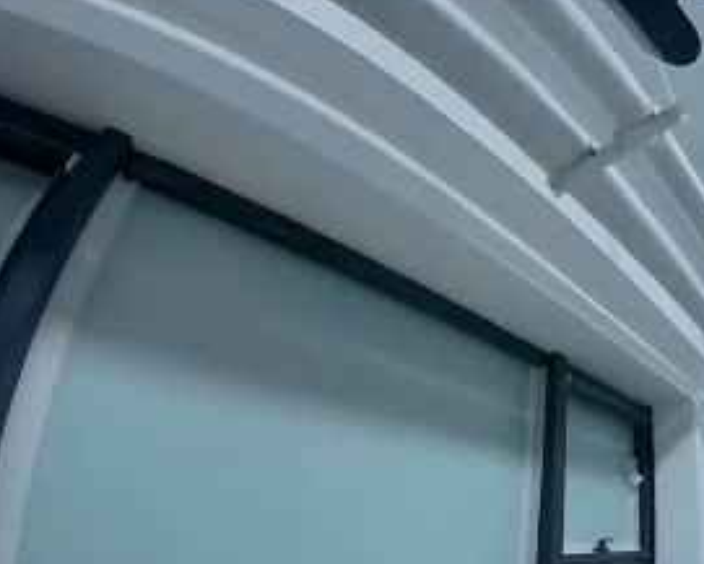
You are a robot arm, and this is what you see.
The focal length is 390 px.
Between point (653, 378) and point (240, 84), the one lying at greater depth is point (653, 378).
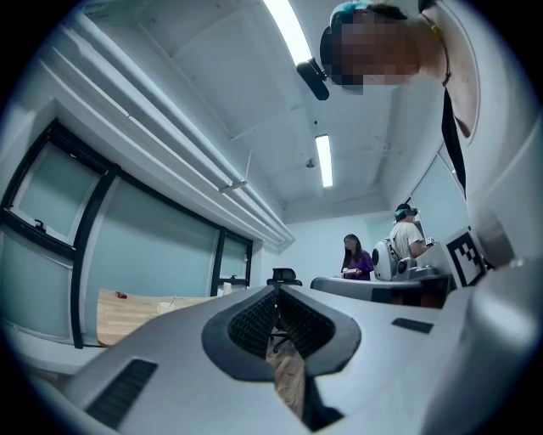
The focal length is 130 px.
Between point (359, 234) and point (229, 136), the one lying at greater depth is point (359, 234).
